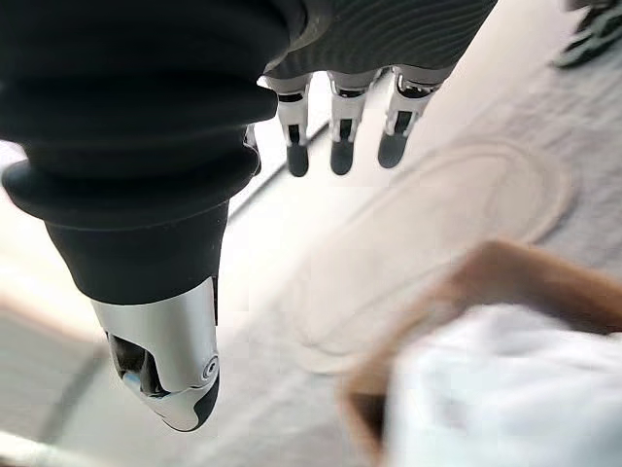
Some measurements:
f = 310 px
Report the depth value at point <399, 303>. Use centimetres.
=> 67.8 centimetres.
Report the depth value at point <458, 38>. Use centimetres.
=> 9.3 centimetres.
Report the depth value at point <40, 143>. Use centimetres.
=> 4.7 centimetres.
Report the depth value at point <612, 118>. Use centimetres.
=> 58.9 centimetres.
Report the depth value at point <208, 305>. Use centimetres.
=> 7.8 centimetres.
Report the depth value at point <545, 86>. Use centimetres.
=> 75.9 centimetres.
